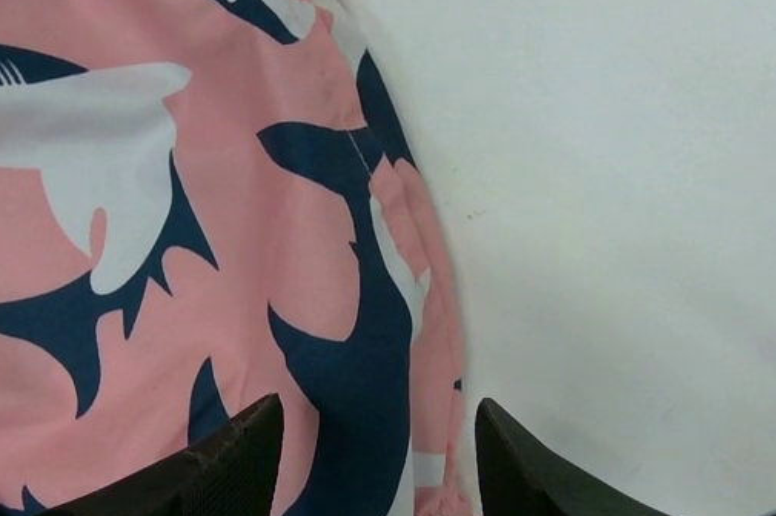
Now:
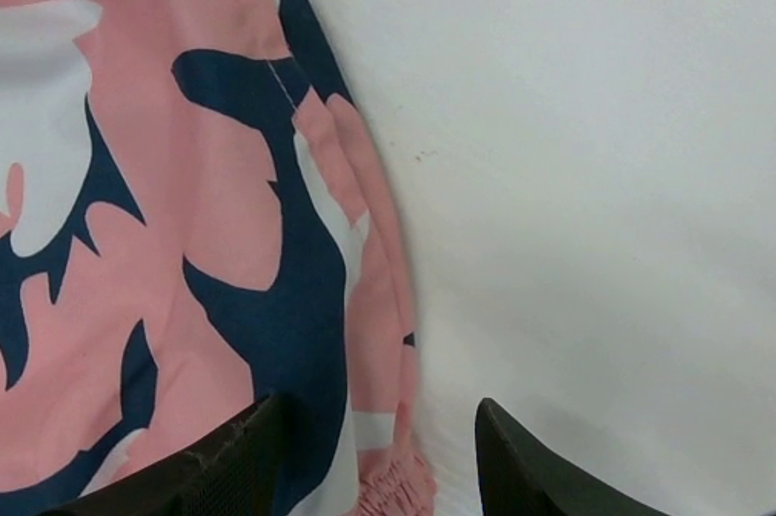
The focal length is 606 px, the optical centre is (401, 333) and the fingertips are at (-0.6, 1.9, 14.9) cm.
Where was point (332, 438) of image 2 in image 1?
[394, 478]
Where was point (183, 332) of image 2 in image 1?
[259, 375]
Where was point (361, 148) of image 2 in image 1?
[423, 208]
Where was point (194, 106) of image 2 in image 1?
[283, 171]
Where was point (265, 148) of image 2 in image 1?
[347, 212]
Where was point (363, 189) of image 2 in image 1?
[425, 247]
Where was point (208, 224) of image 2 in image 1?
[292, 279]
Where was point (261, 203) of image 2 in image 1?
[342, 261]
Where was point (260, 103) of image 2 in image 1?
[342, 170]
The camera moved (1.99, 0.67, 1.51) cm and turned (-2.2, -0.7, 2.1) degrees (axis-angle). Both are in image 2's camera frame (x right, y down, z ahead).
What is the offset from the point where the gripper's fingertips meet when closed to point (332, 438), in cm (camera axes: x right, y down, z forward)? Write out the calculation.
Same point in image 1: (394, 478)
Lens distortion: small
With the camera's turn undone = (394, 478) rotated by (2.2, 0.7, -2.1) degrees = (406, 454)
Disparity in x = 406 - 332 = 74 px
Pixels from centre = 406 - 401 = 5 px
Depth = (focal length * move right - pixels from centre * move ahead) / disparity = (606 * 1.99 - 5 * 1.51) / 74 = (1205.94 - 7.55) / 74 = 1198.39 / 74 = 16.2 cm
Right of the camera = (x - centre x) * depth / focal length = (332 - 401) * 16.2 / 606 = -1.8 cm
Down from the camera = (y - centre y) * depth / focal length = (438 - 333) * 16.2 / 606 = 2.8 cm
Offset = (right, down, depth) - fingertips = (-1.8, 2.8, 16.2) - (-0.6, 1.9, 14.9) = (-1.2, 0.9, 1.3) cm
Is that point where the fingertips would close? maybe
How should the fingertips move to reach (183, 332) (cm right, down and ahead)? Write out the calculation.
Same point in image 1: (259, 375)
Lens distortion: small
With the camera's turn undone = (259, 375) rotated by (2.2, 0.7, -2.1) degrees = (268, 357)
Disparity in x = 268 - 183 = 85 px
Pixels from centre = 268 - 401 = -133 px
Depth = (focal length * move right - pixels from centre * move ahead) / disparity = (606 * 1.99 - (-133) * 1.51) / 85 = (1205.94 - (-200.83)) / 85 = 1406.77 / 85 = 16.6 cm
Right of the camera = (x - centre x) * depth / focal length = (183 - 401) * 16.6 / 606 = -6.0 cm
Down from the camera = (y - centre y) * depth / focal length = (332 - 333) * 16.6 / 606 = 0.0 cm
Offset = (right, down, depth) - fingertips = (-6.0, 0.0, 16.6) - (-0.6, 1.9, 14.9) = (-5.4, -1.9, 1.7) cm
Is that point where the fingertips would close? no
